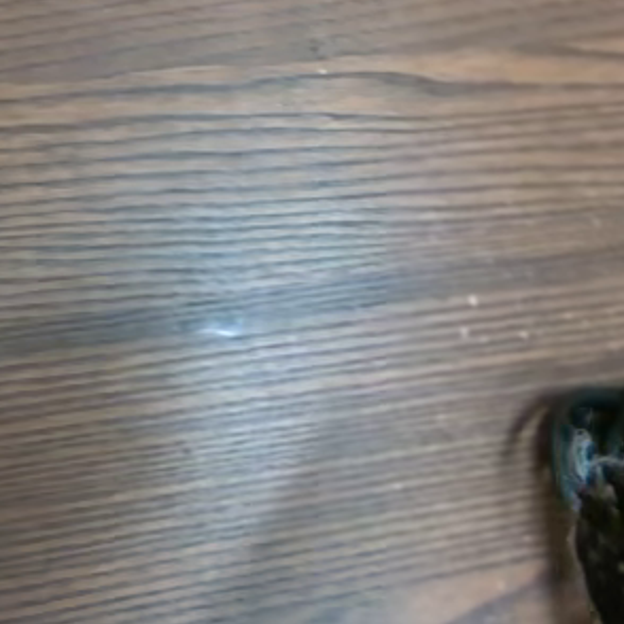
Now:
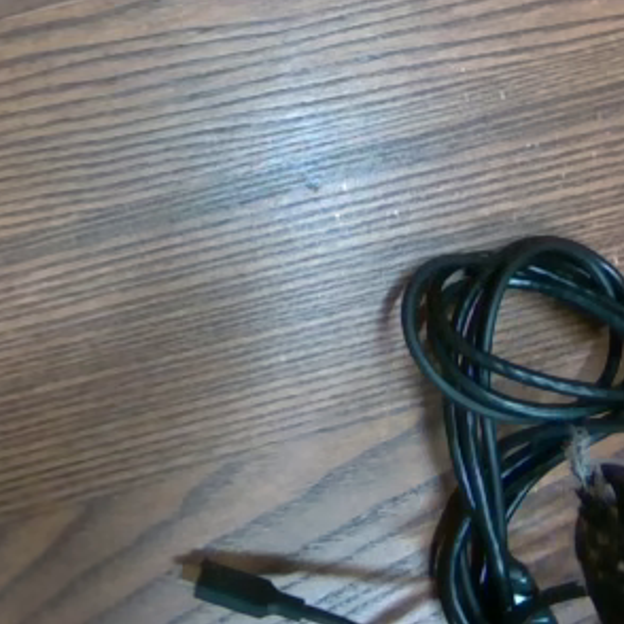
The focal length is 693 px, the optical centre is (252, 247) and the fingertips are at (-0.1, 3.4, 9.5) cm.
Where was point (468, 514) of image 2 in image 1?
out of view
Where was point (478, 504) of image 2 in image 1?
out of view
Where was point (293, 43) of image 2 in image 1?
[428, 144]
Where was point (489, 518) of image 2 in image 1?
out of view
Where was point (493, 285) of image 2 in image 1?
out of view
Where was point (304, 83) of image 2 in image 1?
[437, 186]
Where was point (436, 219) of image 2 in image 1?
[563, 347]
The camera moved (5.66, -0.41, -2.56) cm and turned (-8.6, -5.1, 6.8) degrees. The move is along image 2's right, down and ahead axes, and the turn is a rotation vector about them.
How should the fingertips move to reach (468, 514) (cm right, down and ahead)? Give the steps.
In image 1: out of view, so can't triangulate
Depth by eye ≈ 21.7 cm
Right of the camera = (x − centre x) × depth ÷ focal length = (468 − 252) × 21.7 ÷ 693 = 6.8 cm
Down from the camera = (y − centre y) × depth ÷ focal length = (514 − 247) × 21.7 ÷ 693 = 8.4 cm
From the fingertips = (right, down, depth) − fingertips = (6.8, 8.4, 21.7) − (-0.1, 3.4, 9.5) = (6.9, 5.0, 12.2) cm
Between the fingers? no
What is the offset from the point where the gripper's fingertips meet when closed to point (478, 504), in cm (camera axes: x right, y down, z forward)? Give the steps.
In image 1: out of view, so can't triangulate
Depth by eye ≈ 21.0 cm
Right of the camera = (x − centre x) × depth ÷ focal length = (478 − 252) × 21.0 ÷ 693 = 6.8 cm
Down from the camera = (y − centre y) × depth ÷ focal length = (504 − 247) × 21.0 ÷ 693 = 7.8 cm
From the fingertips = (right, down, depth) − fingertips = (6.8, 7.8, 21.0) − (-0.1, 3.4, 9.5) = (6.9, 4.4, 11.5) cm
Between the fingers? no
